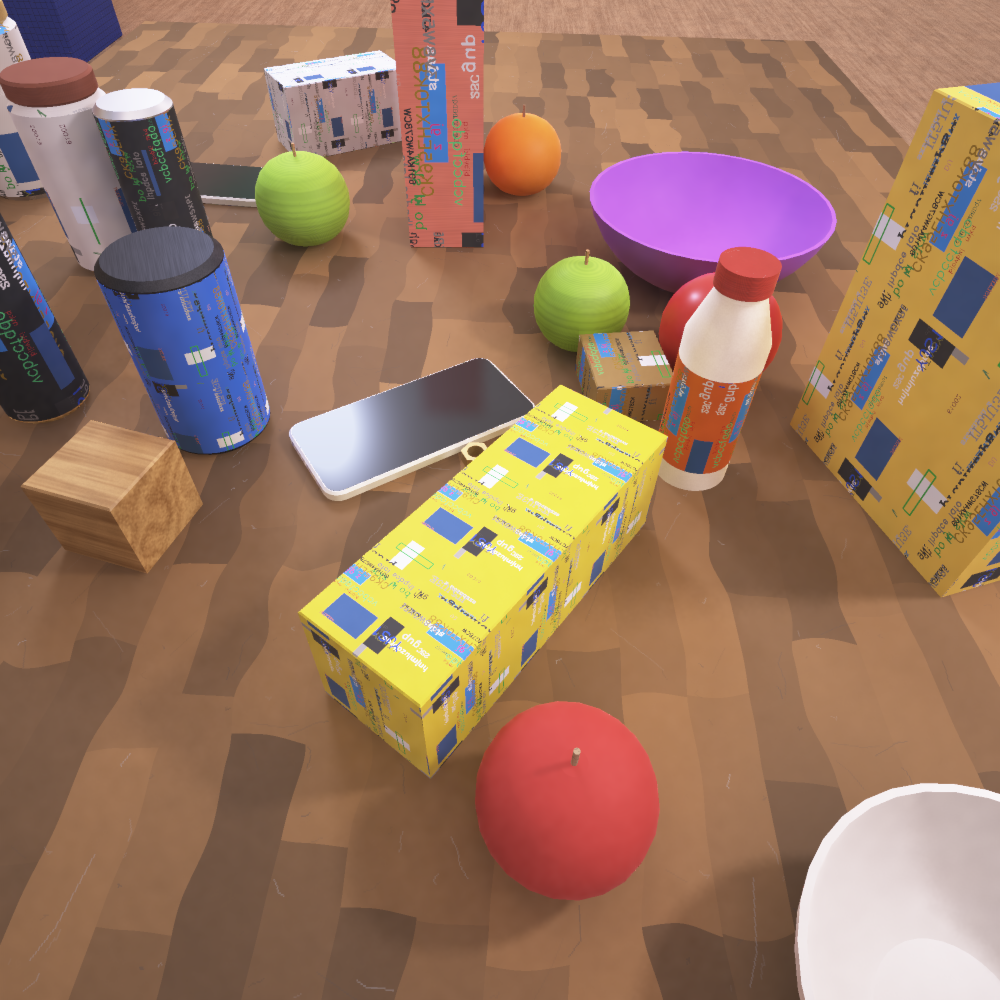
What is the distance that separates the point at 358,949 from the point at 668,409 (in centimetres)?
30.6

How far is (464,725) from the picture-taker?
12.37 inches

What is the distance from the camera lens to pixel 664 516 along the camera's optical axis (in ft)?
1.374

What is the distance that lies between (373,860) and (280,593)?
0.482 ft

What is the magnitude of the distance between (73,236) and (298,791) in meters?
0.489

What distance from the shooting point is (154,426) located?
463 millimetres

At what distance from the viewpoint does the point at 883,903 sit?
0.902 ft

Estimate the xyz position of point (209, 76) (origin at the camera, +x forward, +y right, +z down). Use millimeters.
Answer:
(913, -377, -549)

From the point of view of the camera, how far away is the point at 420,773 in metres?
0.314

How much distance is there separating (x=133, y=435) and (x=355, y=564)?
0.168 metres

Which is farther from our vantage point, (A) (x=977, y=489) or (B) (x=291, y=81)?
(B) (x=291, y=81)

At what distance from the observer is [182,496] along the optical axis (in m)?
0.396

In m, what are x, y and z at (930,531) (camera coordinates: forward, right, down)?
(0.379, 0.232, 0.017)

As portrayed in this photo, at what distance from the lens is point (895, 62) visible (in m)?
3.054

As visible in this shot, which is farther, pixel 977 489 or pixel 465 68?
pixel 465 68

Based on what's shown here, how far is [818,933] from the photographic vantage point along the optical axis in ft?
0.842

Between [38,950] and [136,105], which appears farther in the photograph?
[136,105]
